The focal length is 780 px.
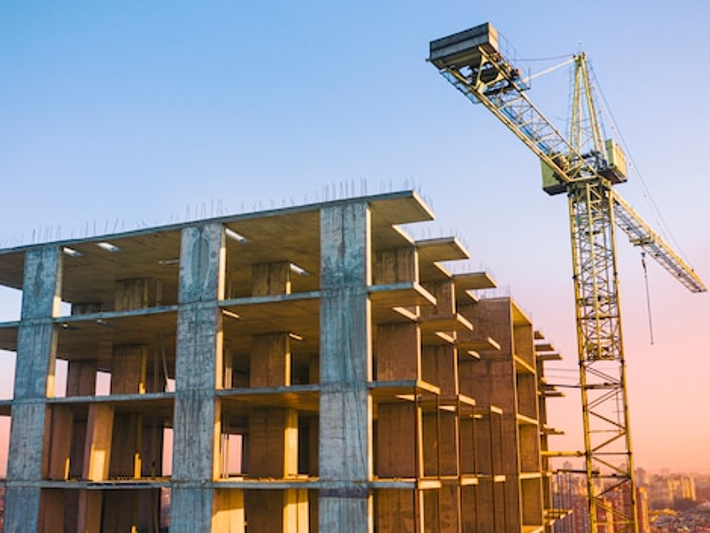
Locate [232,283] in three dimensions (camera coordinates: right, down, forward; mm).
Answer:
(-5927, 842, 37764)

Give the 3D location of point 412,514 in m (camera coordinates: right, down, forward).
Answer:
(2.38, 10.24, 32.35)

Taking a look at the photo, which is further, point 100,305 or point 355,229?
point 100,305

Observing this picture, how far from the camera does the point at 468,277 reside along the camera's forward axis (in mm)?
40455

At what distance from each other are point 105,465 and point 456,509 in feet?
56.2

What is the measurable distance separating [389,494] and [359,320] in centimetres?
931

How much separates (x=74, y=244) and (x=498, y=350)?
2492 centimetres

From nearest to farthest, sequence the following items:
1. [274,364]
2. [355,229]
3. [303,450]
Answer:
[355,229] < [274,364] < [303,450]

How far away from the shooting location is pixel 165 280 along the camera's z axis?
123ft

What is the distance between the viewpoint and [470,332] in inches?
1747

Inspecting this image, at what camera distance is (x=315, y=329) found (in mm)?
33901

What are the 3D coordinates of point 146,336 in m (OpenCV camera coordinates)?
(-9.53, 3.21, 35.63)

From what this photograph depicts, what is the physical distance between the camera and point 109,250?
32.7 m

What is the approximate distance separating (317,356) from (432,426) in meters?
7.47

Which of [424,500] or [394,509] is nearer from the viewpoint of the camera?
[394,509]

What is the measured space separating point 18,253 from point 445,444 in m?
22.1

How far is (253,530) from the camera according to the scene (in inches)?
1343

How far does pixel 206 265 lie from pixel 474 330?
2079 centimetres

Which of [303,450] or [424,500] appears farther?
[303,450]

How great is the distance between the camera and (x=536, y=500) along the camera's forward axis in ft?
168

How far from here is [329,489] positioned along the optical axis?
26.4m

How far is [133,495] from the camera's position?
39061mm

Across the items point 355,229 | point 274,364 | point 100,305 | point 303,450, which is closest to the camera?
point 355,229
